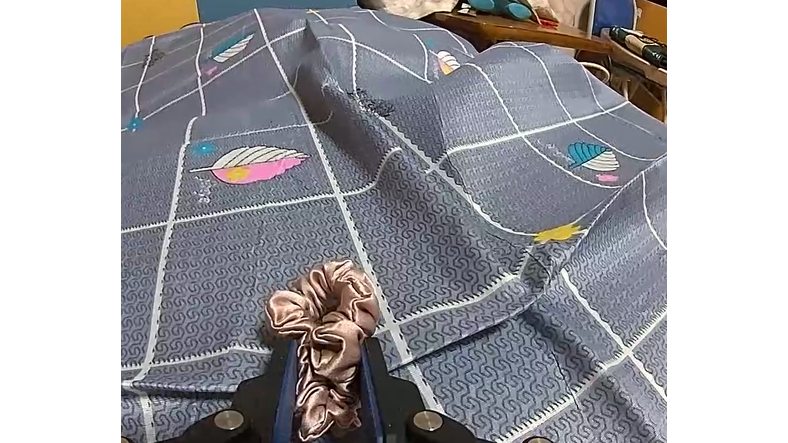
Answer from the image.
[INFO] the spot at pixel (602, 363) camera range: 5 in
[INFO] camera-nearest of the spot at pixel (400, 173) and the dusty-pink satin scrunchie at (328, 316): the dusty-pink satin scrunchie at (328, 316)
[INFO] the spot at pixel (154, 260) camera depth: 7 in
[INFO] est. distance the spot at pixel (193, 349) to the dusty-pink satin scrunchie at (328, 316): 2 in
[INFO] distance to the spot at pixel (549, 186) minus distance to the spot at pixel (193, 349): 5 in
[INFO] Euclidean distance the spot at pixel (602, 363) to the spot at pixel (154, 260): 9 in
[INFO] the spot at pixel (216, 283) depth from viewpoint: 6 in
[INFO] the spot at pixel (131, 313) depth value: 6 in
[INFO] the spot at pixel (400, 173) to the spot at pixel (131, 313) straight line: 6 in
